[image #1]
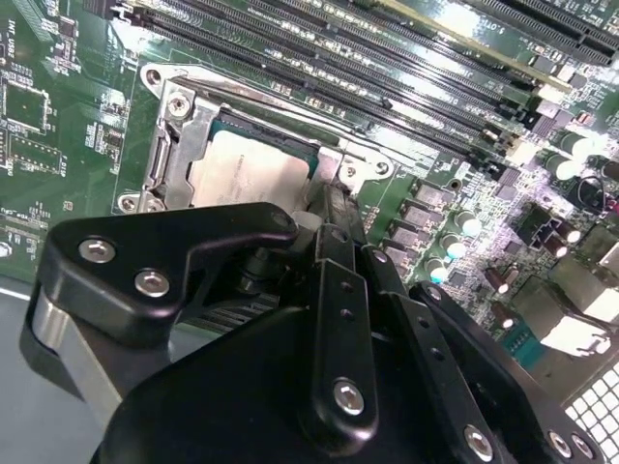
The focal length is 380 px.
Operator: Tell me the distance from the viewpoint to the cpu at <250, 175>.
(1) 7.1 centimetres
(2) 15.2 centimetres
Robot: (2)
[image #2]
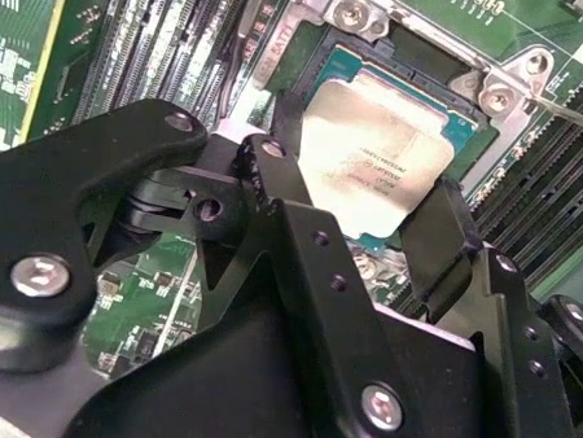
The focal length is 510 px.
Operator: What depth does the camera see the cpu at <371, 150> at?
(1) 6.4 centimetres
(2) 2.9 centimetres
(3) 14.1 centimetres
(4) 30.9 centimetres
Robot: (3)
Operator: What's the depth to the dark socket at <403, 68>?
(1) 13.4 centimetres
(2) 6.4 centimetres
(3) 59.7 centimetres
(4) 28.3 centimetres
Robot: (1)
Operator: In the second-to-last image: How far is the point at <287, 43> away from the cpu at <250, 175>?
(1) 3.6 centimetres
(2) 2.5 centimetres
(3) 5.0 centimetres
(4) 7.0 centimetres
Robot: (3)
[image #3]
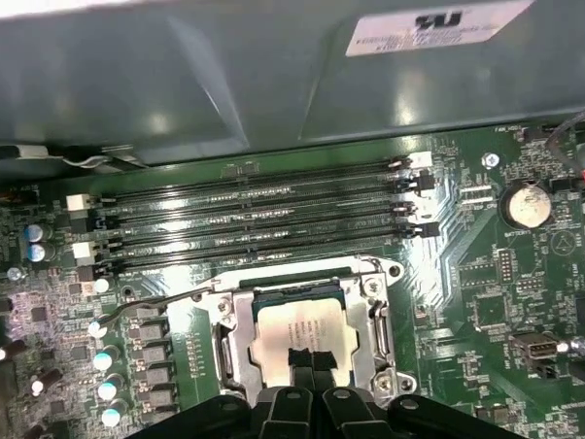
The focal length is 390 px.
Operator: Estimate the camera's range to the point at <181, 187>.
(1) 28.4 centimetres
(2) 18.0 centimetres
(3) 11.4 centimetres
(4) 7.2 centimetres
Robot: (2)
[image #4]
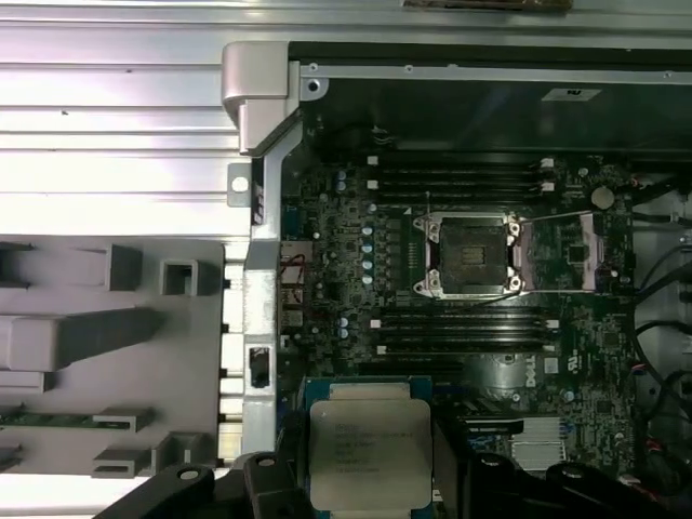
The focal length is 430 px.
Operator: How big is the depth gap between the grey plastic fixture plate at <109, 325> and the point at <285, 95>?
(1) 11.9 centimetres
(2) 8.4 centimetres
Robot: (2)
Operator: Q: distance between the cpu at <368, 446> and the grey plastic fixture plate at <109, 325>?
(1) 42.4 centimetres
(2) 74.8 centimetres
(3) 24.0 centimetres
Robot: (3)
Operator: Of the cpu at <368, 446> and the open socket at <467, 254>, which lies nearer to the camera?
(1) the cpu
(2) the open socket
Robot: (1)
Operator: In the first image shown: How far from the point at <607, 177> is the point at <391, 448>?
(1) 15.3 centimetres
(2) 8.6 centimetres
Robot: (1)
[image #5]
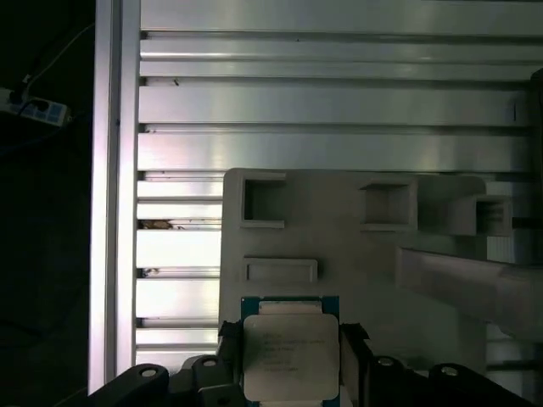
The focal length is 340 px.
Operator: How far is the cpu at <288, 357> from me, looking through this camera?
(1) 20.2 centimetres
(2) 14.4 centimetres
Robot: (2)
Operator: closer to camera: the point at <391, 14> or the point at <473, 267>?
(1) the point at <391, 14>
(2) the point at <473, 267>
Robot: (2)
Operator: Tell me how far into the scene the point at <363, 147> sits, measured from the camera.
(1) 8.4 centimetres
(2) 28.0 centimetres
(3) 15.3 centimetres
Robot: (2)
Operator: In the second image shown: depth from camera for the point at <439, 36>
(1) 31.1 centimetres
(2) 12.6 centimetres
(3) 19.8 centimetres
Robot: (2)
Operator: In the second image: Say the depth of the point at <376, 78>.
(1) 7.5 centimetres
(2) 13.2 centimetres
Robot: (2)
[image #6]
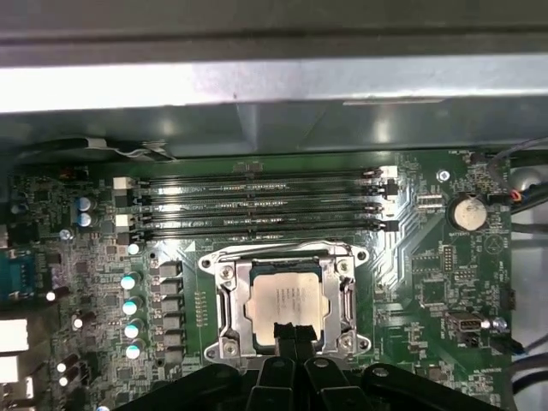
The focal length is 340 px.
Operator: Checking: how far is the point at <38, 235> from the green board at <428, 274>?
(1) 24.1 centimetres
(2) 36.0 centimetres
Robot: (1)
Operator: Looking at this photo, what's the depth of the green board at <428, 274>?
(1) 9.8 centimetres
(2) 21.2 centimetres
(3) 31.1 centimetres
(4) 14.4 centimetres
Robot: (2)
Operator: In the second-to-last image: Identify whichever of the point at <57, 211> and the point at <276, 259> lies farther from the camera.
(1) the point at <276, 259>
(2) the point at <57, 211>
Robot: (2)
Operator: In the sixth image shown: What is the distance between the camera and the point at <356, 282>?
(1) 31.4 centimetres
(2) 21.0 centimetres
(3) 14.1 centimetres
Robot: (2)
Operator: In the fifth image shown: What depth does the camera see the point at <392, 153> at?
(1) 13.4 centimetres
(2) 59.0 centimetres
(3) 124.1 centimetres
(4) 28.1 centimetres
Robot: (4)
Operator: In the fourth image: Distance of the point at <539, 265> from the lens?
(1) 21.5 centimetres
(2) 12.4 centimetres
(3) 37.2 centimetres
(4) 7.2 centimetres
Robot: (3)
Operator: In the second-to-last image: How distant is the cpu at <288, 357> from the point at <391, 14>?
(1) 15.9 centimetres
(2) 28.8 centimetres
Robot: (2)
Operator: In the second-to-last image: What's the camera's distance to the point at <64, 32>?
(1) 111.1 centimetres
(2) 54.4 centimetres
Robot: (1)
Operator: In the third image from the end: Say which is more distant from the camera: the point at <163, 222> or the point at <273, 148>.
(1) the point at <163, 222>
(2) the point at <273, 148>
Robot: (1)
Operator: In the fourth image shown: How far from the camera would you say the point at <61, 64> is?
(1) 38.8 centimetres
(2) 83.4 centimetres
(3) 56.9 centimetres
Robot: (1)
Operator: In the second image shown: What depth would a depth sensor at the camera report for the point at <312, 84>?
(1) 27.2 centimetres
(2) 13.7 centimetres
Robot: (2)
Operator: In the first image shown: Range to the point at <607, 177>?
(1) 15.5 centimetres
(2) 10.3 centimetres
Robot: (1)
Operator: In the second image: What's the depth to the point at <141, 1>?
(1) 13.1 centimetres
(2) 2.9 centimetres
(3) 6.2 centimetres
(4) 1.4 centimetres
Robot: (1)
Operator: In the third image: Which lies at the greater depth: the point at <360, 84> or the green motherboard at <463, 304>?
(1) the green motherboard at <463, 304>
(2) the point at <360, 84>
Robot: (1)
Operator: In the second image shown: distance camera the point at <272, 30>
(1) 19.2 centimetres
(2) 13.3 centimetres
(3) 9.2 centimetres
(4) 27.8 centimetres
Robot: (2)
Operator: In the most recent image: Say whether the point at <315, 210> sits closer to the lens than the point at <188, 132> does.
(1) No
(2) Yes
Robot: (1)
